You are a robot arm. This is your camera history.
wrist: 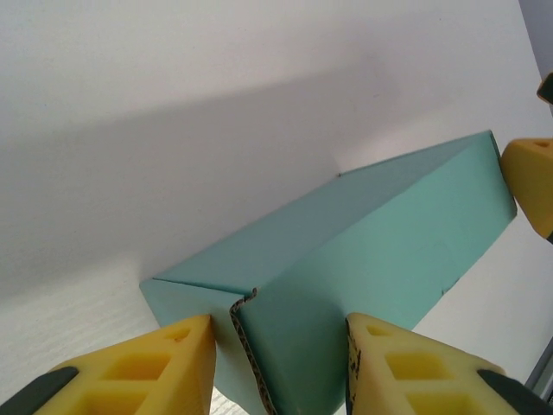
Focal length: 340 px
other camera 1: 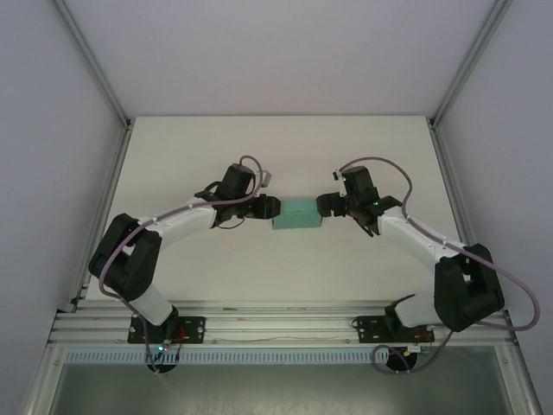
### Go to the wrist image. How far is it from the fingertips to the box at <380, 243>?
Distance from the claw tips to the box at <380, 243> is estimated at 4.2cm.

